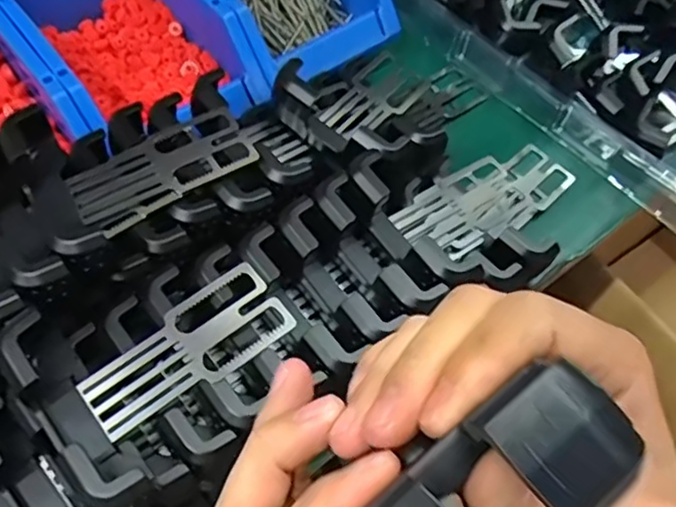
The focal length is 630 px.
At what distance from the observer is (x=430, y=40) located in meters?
0.526

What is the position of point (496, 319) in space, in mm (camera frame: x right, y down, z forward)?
(43, 18, 170)

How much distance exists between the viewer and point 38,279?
0.934 ft

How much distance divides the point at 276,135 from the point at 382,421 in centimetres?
29.1

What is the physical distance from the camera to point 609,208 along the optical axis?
457 mm

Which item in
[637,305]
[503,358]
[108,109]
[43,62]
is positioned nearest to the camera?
[503,358]

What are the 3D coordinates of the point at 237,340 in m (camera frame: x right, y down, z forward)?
(-0.053, 0.045, 0.331)

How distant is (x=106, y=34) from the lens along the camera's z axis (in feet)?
1.652

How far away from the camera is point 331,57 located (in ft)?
1.610

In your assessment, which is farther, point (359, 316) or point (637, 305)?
point (637, 305)

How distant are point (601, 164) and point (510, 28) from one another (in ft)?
0.408

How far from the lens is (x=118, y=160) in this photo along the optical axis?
1.126 ft

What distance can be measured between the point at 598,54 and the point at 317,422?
40.2 centimetres

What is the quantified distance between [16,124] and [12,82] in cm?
17.2

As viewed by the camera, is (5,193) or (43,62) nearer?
(5,193)

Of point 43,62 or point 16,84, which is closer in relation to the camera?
point 43,62

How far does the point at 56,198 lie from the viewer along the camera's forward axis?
0.325 m

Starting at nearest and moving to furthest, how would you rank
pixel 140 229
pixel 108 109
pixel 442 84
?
pixel 140 229 → pixel 108 109 → pixel 442 84

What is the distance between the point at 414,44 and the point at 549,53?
0.366ft

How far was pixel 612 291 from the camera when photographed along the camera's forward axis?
61.3 cm

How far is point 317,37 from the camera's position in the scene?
1.620 ft

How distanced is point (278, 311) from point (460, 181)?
162 millimetres

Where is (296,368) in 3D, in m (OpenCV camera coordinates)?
(-0.013, 0.036, 0.201)
